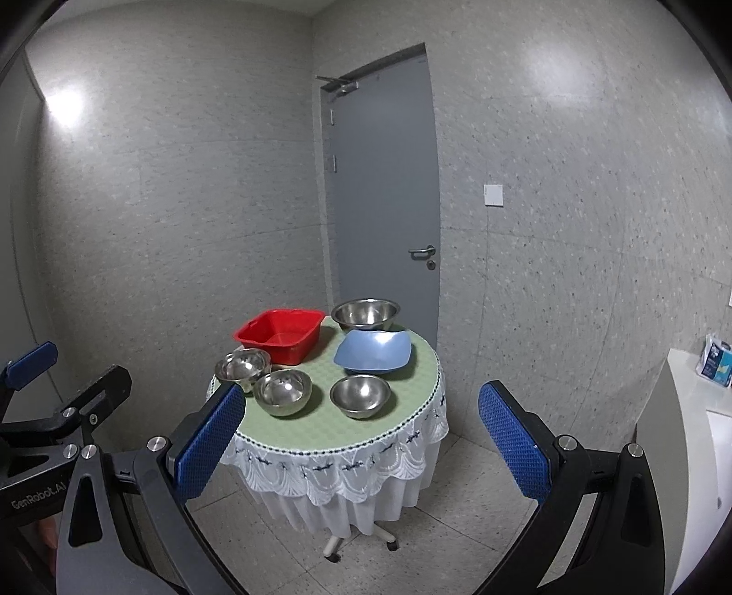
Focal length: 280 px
distance from camera to the surface at (359, 150)? Tell me briefly. About 54.8 inches.
I'd like to know how much farther the surface at (314, 285) is than the surface at (426, 402) from where the camera is. Tell me briefly. 52.3 inches behind.
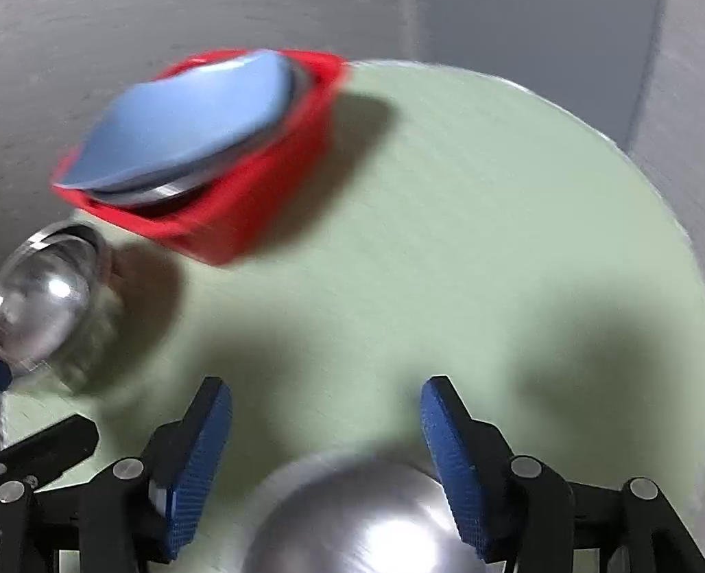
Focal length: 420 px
distance from camera to the surface at (600, 142)? Tell me briefly. About 12.8 inches.
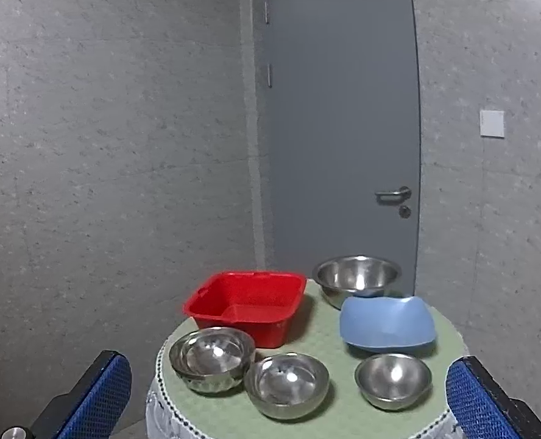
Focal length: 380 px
distance from camera to the surface at (280, 133)? Tell me briefly. About 67.6 inches.
